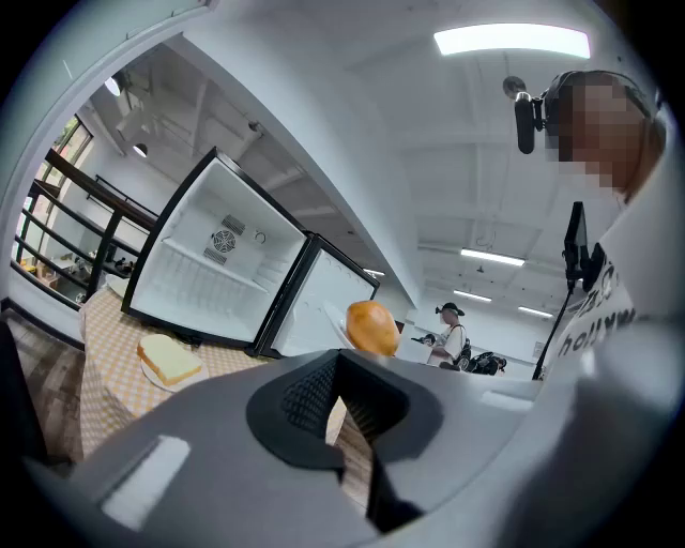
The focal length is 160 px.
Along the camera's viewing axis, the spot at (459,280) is 15.5 feet out.
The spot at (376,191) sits 7.1 feet from the camera.
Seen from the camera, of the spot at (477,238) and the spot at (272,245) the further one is the spot at (477,238).
